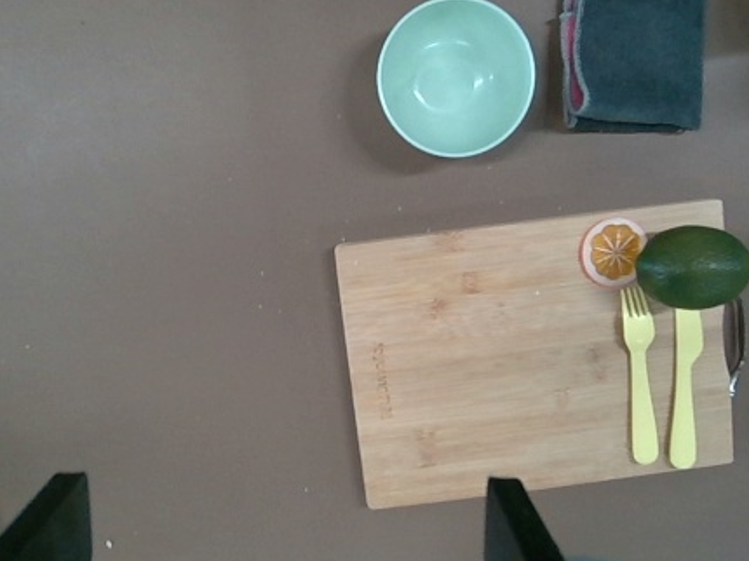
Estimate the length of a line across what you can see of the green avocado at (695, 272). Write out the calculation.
Real size: about 6.5 cm
Endpoints: (695, 225), (695, 309)
Apparent size = 309 - 225 = 84 px
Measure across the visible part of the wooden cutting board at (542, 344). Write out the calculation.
Real size: about 23.7 cm
Endpoints: (527, 222), (560, 485)
Apparent size = sqrt((560 - 527)^2 + (485 - 222)^2) = 265 px
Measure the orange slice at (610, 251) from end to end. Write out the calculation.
Real size: about 5.8 cm
Endpoints: (601, 285), (620, 218)
Apparent size = sqrt((620 - 601)^2 + (285 - 218)^2) = 70 px
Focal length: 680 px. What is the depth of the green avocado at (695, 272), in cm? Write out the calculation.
Distance = focal length * real size / apparent size = 680 * 6.5 / 84 = 52.6 cm
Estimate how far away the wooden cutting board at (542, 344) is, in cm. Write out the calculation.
Distance = focal length * real size / apparent size = 680 * 23.7 / 265 = 60.8 cm
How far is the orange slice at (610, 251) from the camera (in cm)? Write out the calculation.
Distance = focal length * real size / apparent size = 680 * 5.8 / 70 = 56.3 cm
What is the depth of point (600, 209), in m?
0.57
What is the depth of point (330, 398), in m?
0.59
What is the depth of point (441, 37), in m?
0.53
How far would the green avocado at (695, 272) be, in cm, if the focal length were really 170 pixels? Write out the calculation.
Distance = focal length * real size / apparent size = 170 * 6.5 / 84 = 13.2 cm
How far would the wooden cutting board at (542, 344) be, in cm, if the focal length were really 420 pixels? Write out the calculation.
Distance = focal length * real size / apparent size = 420 * 23.7 / 265 = 37.6 cm
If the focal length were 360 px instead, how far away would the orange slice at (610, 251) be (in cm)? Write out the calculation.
Distance = focal length * real size / apparent size = 360 * 5.8 / 70 = 29.8 cm
